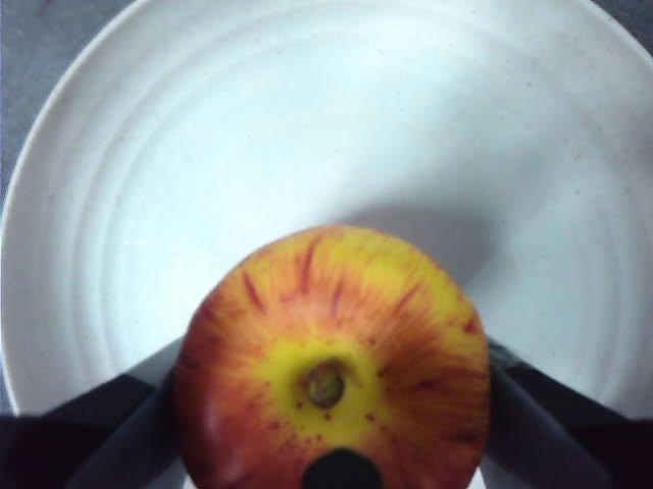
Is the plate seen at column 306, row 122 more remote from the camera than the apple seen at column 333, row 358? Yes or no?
yes
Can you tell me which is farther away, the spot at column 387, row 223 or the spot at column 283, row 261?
the spot at column 387, row 223
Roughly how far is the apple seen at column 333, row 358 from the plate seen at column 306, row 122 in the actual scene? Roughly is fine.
3 inches
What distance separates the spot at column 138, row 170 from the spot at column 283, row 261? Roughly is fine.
3 inches
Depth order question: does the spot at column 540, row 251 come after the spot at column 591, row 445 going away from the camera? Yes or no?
yes
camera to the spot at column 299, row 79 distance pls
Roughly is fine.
5 inches
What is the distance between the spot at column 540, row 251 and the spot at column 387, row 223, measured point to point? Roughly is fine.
2 inches
